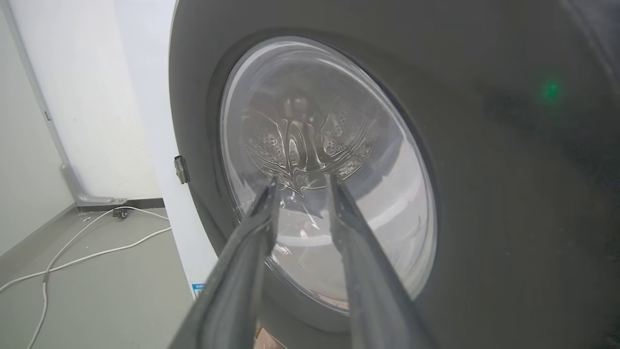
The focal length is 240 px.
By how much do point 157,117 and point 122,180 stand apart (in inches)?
34.55

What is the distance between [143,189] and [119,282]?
0.453 metres

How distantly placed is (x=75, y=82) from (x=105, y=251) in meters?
0.648

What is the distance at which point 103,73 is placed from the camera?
0.849 meters

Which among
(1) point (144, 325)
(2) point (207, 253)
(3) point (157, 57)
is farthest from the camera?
(1) point (144, 325)

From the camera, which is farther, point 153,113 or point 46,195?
point 46,195

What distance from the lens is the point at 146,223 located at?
1008mm

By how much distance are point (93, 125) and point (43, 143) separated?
0.198m

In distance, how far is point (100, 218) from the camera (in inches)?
41.15

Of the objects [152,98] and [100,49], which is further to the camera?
[100,49]

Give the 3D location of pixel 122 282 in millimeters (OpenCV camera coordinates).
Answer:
(-592, 368, 739)

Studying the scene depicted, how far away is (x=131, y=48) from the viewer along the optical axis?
350 mm

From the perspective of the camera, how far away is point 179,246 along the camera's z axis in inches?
19.91

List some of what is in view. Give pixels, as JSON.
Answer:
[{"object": "door", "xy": [508, 193]}]

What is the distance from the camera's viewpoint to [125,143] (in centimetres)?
97.2

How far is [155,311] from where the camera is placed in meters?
0.646

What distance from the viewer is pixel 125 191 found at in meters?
1.067

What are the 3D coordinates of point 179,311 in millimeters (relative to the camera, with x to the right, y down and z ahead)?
(-353, 400, 644)
